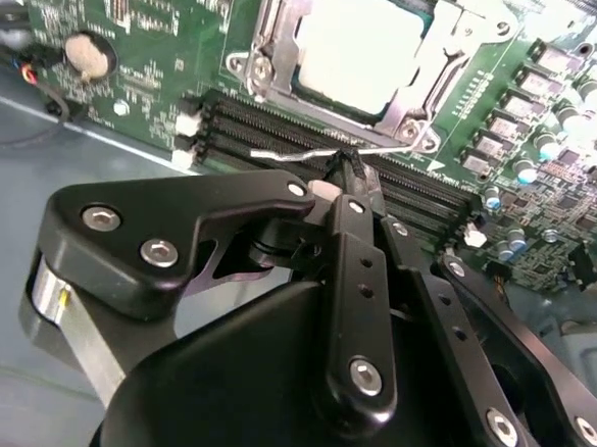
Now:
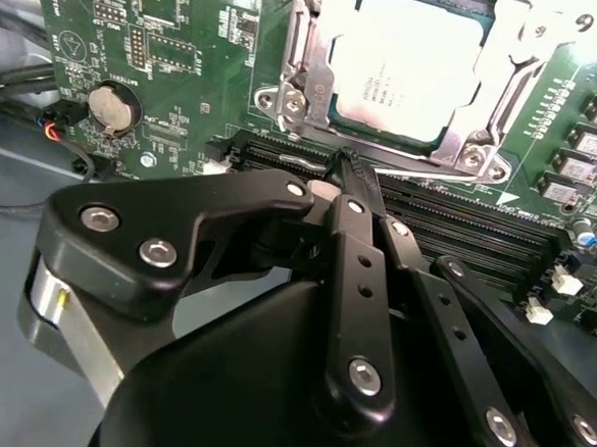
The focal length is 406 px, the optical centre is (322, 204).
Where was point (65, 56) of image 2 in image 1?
[42, 1]
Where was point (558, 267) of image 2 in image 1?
[470, 225]
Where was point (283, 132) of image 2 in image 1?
[250, 94]
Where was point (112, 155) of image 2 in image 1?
[85, 101]
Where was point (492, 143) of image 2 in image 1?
[426, 119]
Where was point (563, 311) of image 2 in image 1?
[474, 261]
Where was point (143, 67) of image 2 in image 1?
[121, 21]
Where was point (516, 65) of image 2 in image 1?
[449, 57]
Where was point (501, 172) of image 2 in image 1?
[432, 144]
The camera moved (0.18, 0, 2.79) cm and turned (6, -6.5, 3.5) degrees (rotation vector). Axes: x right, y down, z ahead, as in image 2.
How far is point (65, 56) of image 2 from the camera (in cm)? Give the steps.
In image 1: (42, 1)
Lens distortion: small
Corrected for the turn = (42, 1) rotated by (-6, 6.5, -3.5) degrees = (106, 77)
Disparity in x = 106 - 65 = 41 px
Pixels from centre = 106 - 322 = -216 px
Depth = (focal length * move right - pixels from centre * move ahead) / disparity = (406 * 0.18 - (-216) * 2.79) / 41 = (73.08 - (-602.64)) / 41 = 675.72 / 41 = 16.5 cm
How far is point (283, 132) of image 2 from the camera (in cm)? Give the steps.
In image 1: (250, 94)
Lens distortion: small
Corrected for the turn = (250, 94) rotated by (-6, 6.5, -3.5) degrees = (293, 143)
Disparity in y = 143 - 132 = 11 px
Pixels from centre = 143 - 204 = -61 px
Depth = (focal length * move down - pixels from centre * move ahead) / disparity = (406 * 0 - (-61) * 2.79) / 11 = (0 - (-170.19)) / 11 = 170.19 / 11 = 15.5 cm
